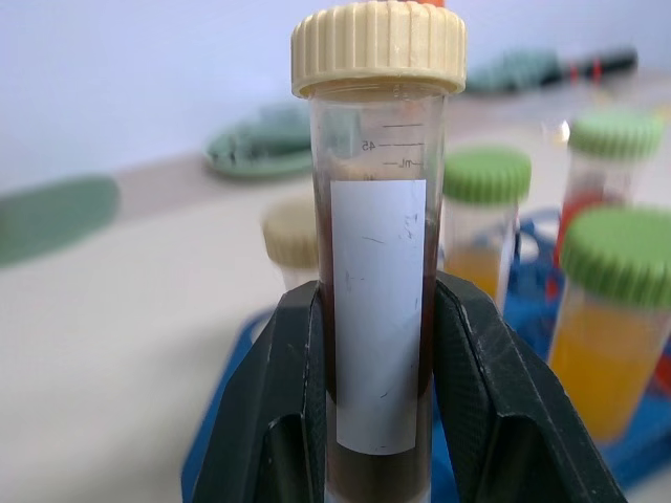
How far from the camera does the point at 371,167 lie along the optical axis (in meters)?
0.074

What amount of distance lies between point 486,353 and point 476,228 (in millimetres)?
108

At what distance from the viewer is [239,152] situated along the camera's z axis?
50.9 centimetres

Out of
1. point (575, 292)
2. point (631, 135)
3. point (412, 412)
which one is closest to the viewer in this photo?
point (412, 412)

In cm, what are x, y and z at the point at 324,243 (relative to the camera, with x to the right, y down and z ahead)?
(-0.2, -0.2, 8.3)

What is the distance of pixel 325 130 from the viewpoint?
7.7cm

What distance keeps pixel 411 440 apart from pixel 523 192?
10.9 cm

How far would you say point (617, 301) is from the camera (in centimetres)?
10.4

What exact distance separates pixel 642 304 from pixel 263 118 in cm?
53.0

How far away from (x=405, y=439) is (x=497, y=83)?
693 millimetres

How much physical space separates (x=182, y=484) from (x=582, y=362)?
0.449 ft

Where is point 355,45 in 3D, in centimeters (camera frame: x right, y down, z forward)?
(0.3, -3.3, 6.6)

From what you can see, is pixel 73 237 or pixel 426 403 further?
pixel 73 237

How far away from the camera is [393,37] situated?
0.213 ft

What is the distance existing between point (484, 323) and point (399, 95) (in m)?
0.042

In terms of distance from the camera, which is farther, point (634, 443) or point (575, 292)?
point (634, 443)

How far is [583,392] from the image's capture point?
0.422ft

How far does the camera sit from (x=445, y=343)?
0.080 meters

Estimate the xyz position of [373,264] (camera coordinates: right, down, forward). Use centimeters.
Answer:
(0.7, 0.2, 7.6)

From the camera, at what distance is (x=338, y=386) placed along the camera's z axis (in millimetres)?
87

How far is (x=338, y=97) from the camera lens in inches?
2.90

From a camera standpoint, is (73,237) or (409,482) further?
(73,237)

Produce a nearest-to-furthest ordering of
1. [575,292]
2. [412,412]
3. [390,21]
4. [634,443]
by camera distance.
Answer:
1. [390,21]
2. [412,412]
3. [575,292]
4. [634,443]
